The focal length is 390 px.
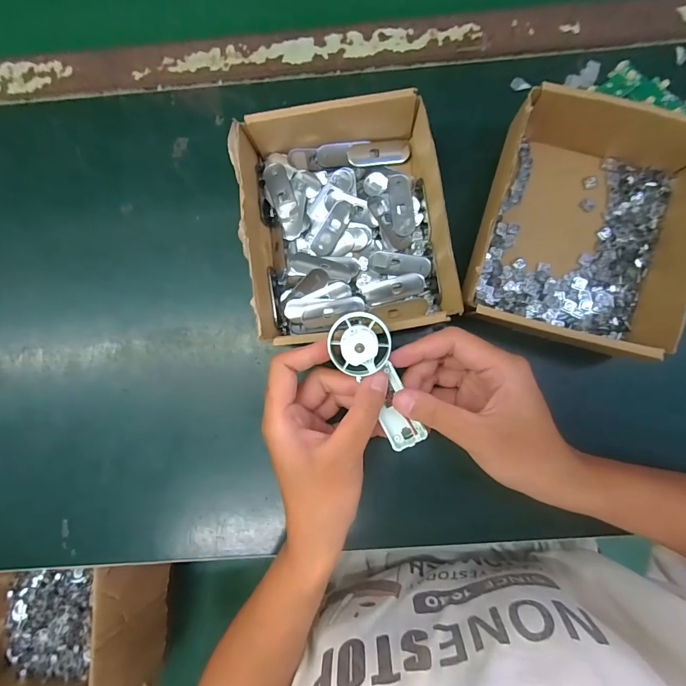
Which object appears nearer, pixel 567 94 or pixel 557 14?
pixel 567 94

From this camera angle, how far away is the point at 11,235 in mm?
332

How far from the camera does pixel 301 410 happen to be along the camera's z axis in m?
0.248

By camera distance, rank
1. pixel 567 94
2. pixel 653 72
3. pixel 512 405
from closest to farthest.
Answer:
pixel 512 405 < pixel 567 94 < pixel 653 72

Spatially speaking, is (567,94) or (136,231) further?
(136,231)

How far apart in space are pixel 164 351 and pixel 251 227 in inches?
5.19

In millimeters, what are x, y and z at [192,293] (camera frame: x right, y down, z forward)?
(-129, -42, 331)

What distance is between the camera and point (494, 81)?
0.323m

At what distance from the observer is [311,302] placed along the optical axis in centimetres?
30.7

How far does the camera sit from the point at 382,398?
24.5cm

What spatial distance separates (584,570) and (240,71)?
50.3 centimetres

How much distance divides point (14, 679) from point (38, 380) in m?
1.122

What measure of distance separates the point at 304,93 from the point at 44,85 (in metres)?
0.226

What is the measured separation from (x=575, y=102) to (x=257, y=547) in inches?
16.54

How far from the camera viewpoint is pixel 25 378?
1.081 ft

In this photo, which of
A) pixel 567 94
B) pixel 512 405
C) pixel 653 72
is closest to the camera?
pixel 512 405

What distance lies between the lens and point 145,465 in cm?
32.9

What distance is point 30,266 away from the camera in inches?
12.99

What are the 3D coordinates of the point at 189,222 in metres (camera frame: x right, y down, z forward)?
(-0.131, -0.103, 0.331)

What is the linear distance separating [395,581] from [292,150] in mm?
372

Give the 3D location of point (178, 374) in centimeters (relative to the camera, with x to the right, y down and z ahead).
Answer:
(-13.9, 2.7, 32.7)

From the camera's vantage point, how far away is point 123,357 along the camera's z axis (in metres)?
0.328

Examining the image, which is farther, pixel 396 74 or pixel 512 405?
pixel 396 74
